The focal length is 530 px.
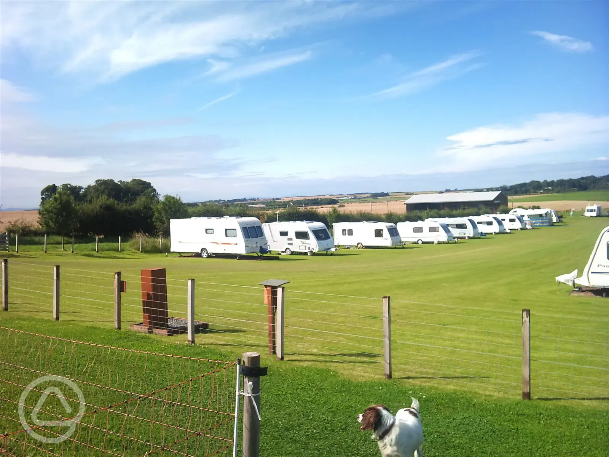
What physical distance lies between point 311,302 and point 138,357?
6259 mm

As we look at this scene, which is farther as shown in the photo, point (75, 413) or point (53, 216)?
point (53, 216)

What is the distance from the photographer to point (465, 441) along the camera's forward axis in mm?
4805

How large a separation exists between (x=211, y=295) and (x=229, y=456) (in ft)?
32.2

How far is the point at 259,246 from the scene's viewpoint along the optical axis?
29.8 meters

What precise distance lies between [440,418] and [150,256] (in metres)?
28.0

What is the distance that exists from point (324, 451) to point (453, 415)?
1.61 m

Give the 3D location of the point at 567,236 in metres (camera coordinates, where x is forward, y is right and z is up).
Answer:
(36.50, 18.29, -0.57)

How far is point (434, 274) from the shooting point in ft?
65.6

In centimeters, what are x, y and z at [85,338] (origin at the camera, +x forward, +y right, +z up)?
(823, -343, -172)

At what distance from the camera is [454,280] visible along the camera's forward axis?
58.9ft

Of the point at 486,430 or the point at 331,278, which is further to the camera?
the point at 331,278

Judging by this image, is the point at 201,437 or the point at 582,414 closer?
the point at 201,437

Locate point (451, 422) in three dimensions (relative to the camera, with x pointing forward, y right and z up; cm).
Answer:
(523, 147, -193)

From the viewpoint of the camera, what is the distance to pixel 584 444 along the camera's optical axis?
475 cm

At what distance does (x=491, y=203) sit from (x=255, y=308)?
61652mm

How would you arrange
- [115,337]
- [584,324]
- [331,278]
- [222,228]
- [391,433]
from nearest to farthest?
[391,433], [115,337], [584,324], [331,278], [222,228]

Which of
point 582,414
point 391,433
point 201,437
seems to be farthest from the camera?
point 582,414

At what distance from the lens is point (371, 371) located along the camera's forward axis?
720cm

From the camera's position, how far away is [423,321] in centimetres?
1084

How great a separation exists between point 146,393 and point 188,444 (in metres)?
1.42

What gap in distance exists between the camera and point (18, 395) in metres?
5.54

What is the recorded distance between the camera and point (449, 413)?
18.0ft
